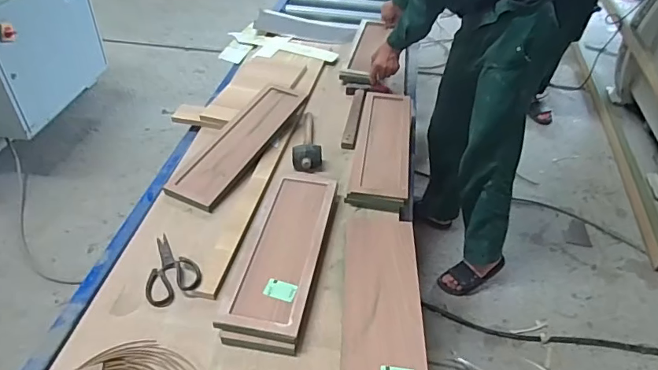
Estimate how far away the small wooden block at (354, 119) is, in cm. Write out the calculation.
Edge pixels: (359, 89), (347, 149)
Physical size across the view: about 19.0 cm
Size in the image = sqrt((359 - 347)^2 + (149 - 89)^2) = 61 px
Focal length: about 460 px
Depth = focal length * physical size / size in the image = 460 * 19.0 / 61 = 143.3 cm
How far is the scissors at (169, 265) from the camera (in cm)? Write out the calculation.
Edge pixels: (163, 233), (163, 307)
Physical size across the view: about 15.7 cm
Size in the image = 307 - 233 = 74 px
Depth = focal length * physical size / size in the image = 460 * 15.7 / 74 = 97.6 cm
